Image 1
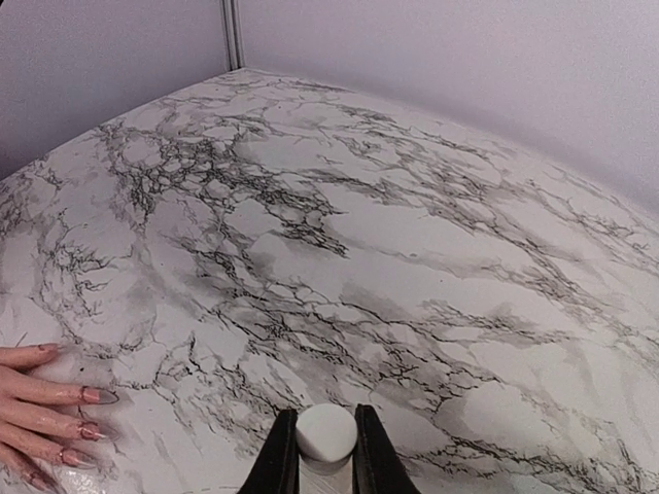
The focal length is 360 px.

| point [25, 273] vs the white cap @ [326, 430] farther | point [25, 273] |
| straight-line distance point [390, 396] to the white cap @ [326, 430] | 5.3 in |
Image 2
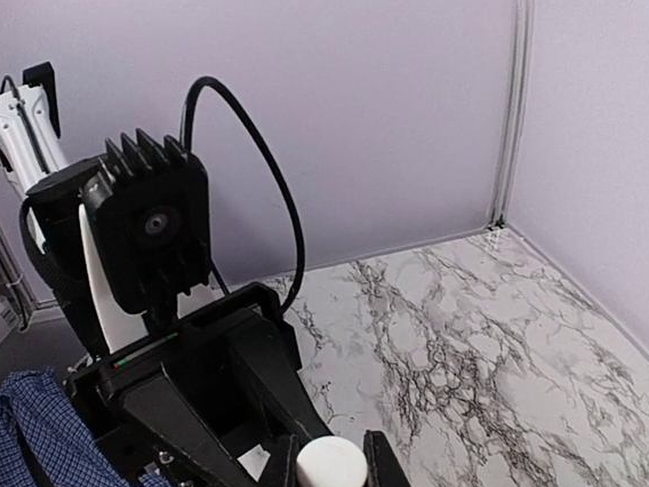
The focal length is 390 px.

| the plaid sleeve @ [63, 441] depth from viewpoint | 14.2 in |
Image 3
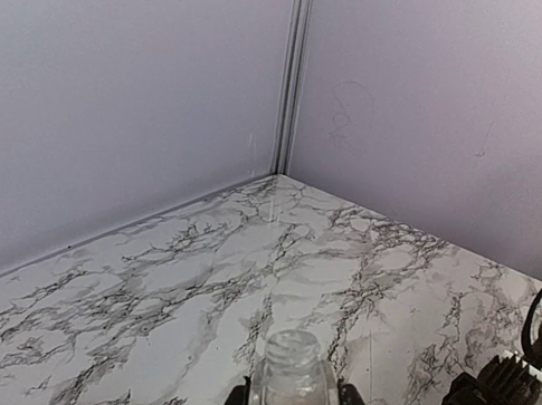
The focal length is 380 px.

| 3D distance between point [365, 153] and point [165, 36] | 18.9 in |
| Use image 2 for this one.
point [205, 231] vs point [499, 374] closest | point [205, 231] |
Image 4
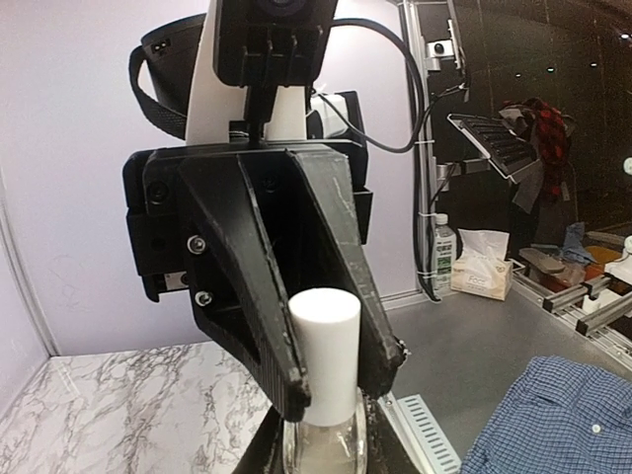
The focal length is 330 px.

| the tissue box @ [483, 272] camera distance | 28.3 in |
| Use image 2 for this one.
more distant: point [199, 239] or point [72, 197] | point [72, 197] |
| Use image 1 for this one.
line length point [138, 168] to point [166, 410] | 12.8 in |
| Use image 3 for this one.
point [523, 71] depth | 21.6 in |
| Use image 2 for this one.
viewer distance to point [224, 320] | 6.0 in |
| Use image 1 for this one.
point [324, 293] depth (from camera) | 10.2 in |
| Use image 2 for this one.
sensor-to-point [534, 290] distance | 24.4 in |
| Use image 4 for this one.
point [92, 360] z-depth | 24.6 in |
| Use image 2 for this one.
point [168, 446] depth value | 4.2 in |
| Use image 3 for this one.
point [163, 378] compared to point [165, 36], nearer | point [163, 378] |
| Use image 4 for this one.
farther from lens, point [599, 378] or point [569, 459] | point [599, 378] |
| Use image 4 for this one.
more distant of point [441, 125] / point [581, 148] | point [581, 148] |
